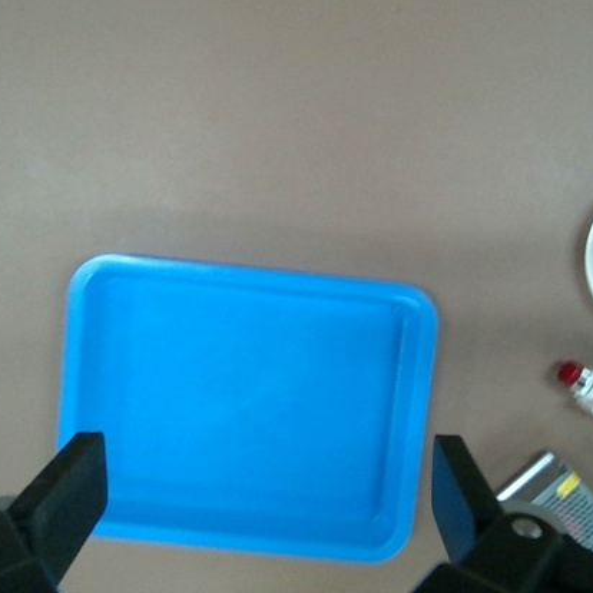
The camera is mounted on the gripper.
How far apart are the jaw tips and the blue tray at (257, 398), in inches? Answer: 14.8 in
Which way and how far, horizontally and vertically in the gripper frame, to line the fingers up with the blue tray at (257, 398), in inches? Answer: left 1.4 in and down 4.2 in
